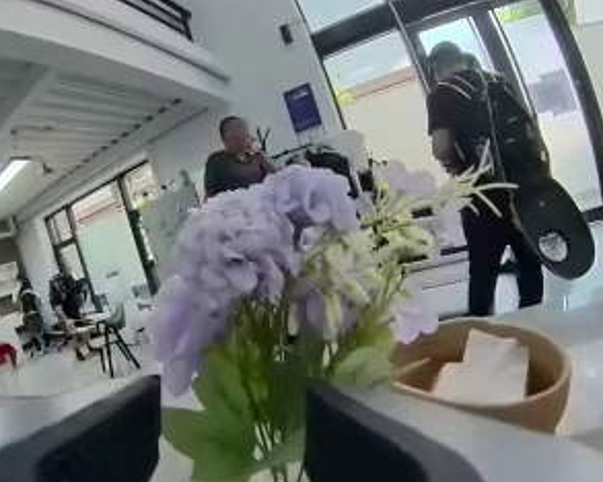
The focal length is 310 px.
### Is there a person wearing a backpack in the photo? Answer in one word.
Yes

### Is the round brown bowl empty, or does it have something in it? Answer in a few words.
It has something white in it

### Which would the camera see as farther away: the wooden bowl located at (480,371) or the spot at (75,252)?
spot at (75,252)

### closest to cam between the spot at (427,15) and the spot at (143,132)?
spot at (427,15)

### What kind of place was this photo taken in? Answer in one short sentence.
It is a bright indoor room with white walls and large windows.

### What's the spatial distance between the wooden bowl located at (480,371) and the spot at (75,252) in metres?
5.55

